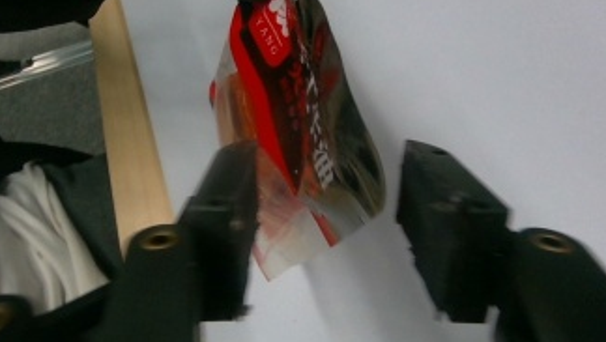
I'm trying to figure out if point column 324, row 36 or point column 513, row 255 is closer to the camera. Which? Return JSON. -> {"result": "point column 513, row 255"}
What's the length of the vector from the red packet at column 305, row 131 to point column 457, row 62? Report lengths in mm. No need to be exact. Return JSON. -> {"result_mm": 263}
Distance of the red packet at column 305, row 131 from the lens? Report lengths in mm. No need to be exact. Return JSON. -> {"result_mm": 130}
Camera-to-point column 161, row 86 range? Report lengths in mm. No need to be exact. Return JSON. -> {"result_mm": 362}
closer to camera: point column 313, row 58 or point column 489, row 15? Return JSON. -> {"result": "point column 313, row 58"}
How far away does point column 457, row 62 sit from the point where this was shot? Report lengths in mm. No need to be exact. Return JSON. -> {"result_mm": 344}
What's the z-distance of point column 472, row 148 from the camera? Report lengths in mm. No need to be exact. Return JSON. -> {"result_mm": 308}
